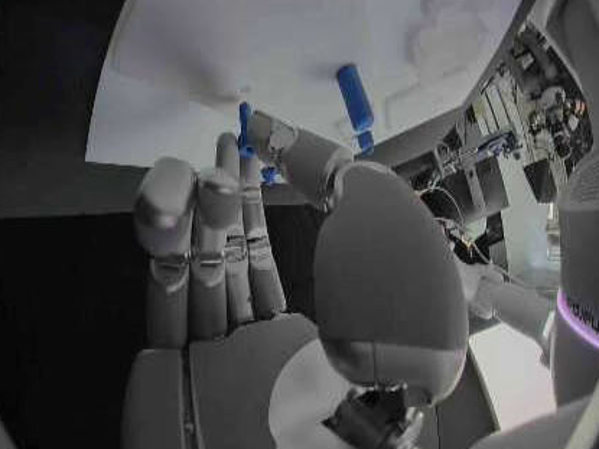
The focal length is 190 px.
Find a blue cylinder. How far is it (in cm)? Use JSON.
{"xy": [351, 88], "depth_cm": 12.1}
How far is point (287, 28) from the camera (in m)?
0.091
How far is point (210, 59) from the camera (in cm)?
9.1
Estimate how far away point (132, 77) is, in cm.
7.5
